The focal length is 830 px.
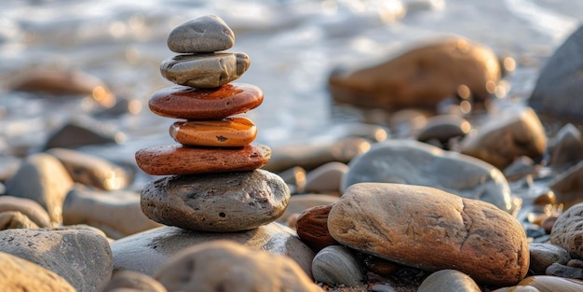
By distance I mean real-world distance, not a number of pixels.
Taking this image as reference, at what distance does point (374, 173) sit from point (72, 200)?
245 centimetres

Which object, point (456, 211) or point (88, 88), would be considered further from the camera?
point (88, 88)

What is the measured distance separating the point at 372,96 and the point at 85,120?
3980 mm

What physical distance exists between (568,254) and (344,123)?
6365 millimetres

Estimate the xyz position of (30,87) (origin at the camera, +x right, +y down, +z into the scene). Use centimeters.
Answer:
(-407, -91, 1287)

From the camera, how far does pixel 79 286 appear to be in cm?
396

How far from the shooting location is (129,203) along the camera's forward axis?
6488 mm

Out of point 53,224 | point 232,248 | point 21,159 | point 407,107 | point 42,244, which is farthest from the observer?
point 407,107

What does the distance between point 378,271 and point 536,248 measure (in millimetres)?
862

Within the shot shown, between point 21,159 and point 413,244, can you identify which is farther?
point 21,159

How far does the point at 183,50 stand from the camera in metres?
4.46

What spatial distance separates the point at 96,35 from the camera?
16.5 metres

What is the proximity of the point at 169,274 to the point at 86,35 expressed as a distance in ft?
48.1

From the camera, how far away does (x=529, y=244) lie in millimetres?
4555

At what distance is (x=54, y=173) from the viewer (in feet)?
25.8

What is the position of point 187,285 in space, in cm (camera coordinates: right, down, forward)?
(-32, 43, 251)

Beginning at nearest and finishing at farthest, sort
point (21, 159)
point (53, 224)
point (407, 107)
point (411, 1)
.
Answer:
point (53, 224)
point (21, 159)
point (407, 107)
point (411, 1)

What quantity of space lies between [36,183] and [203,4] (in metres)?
11.8

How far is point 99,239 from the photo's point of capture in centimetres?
416

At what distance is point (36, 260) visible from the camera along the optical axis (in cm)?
394

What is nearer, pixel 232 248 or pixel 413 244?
pixel 232 248

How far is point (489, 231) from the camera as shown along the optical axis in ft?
13.5

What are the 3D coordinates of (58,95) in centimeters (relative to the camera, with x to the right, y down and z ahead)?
(-358, -77, 1266)
